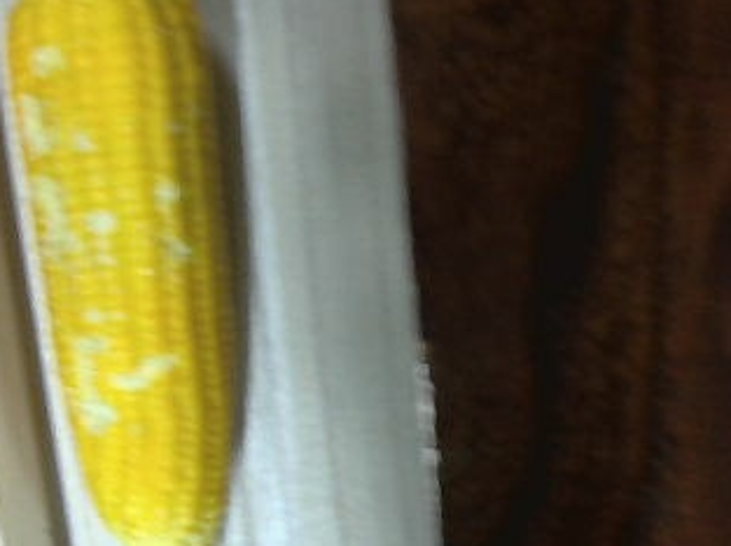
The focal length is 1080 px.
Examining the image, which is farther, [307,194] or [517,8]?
[307,194]

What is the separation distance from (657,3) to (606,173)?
0.119 feet

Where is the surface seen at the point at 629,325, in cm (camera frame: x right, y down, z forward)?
(5.8, 1.1, 23.5)

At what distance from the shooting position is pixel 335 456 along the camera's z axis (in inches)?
13.07

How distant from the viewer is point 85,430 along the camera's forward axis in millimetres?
286

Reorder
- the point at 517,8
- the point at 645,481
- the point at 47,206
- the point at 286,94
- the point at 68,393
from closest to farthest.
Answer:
the point at 517,8 < the point at 645,481 < the point at 47,206 < the point at 68,393 < the point at 286,94

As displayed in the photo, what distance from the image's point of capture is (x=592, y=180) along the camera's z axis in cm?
22.7

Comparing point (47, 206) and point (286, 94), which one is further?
point (286, 94)

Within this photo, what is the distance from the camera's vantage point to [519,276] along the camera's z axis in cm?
23.1

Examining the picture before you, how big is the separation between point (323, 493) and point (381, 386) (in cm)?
3.9

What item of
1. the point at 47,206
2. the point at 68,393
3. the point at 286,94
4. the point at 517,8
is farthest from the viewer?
the point at 286,94

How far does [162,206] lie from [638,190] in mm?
113

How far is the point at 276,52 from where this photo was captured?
30.3cm

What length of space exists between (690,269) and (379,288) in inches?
4.30

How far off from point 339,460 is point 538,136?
14.5 cm

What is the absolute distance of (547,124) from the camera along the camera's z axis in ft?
0.735

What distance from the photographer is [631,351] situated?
236mm

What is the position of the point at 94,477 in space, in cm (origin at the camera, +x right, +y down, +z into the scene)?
(-7.2, 5.5, 29.2)

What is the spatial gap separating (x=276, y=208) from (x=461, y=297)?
0.316 ft

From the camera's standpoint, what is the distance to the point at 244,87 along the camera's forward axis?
305 millimetres

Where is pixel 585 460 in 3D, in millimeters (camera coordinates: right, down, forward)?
(49, 42, 242)

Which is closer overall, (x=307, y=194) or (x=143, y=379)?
(x=143, y=379)

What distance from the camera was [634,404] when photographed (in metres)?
0.239
